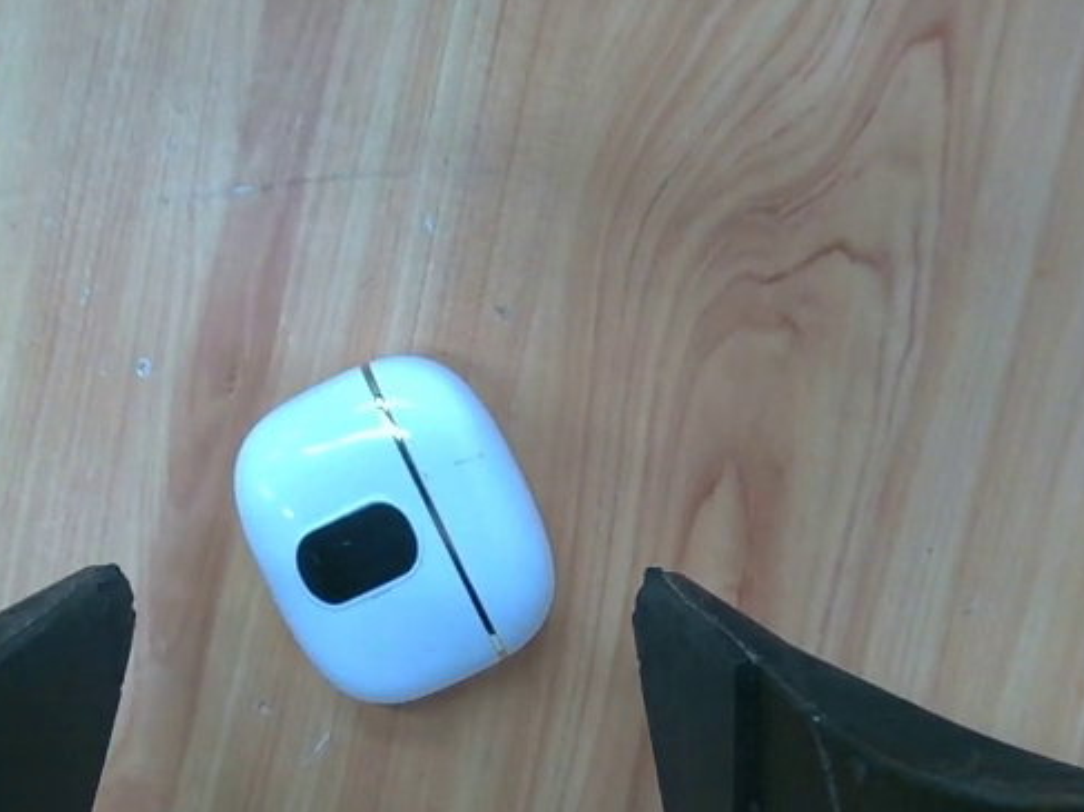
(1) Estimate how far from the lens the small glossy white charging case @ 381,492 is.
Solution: 14.7 cm
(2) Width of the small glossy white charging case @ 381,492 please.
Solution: 4.4 cm
